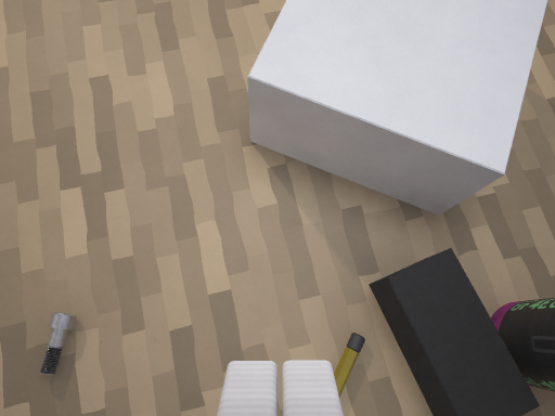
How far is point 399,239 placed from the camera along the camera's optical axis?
11.82 inches

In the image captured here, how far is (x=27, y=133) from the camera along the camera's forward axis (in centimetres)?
31.1

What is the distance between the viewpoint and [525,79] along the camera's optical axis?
0.243 metres

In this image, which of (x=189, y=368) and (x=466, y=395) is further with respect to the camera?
(x=189, y=368)

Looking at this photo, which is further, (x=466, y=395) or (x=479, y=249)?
(x=479, y=249)

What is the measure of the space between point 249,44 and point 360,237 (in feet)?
0.627

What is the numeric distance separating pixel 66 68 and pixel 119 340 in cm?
22.5

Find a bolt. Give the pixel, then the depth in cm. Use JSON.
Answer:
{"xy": [56, 340], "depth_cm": 25.7}

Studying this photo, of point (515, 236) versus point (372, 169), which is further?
point (515, 236)

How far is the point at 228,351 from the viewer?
0.891 ft

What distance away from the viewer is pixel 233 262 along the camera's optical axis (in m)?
0.289

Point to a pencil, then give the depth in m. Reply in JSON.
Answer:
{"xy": [348, 361], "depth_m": 0.265}

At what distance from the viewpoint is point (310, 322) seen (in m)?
0.280

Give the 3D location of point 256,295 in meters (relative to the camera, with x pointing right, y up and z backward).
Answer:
(-0.015, -0.062, -0.283)

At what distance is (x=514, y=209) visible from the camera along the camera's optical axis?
312mm

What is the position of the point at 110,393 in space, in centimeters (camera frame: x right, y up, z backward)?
(-11.0, -12.2, -26.1)

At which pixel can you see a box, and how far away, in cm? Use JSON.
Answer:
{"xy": [451, 340], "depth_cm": 23.8}

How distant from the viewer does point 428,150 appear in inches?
9.12

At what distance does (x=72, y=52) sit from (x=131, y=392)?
274mm

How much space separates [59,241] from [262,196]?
0.152 metres
